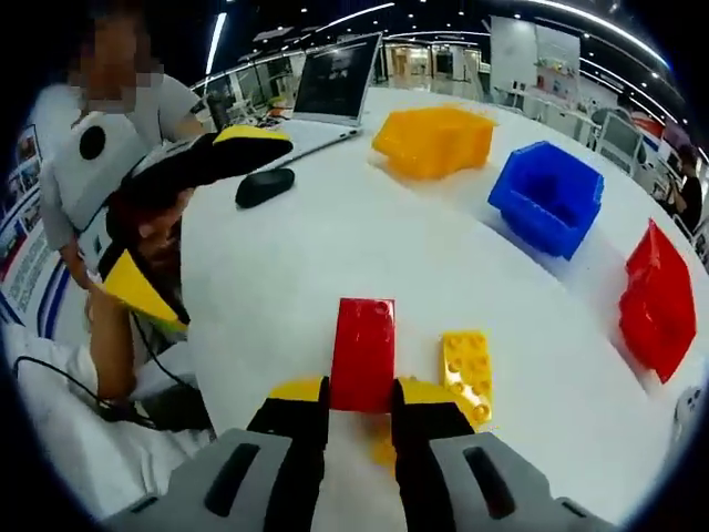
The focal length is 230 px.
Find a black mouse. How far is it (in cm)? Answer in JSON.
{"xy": [259, 187], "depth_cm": 30.3}
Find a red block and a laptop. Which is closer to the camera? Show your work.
Red block: pixel (362, 359), depth ≈ 10.7 cm
Laptop: pixel (336, 78), depth ≈ 43.2 cm
Depths: 10.7 < 43.2
Closer: red block
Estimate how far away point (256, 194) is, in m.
0.303
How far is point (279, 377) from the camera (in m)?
0.156
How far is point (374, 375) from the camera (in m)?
0.102
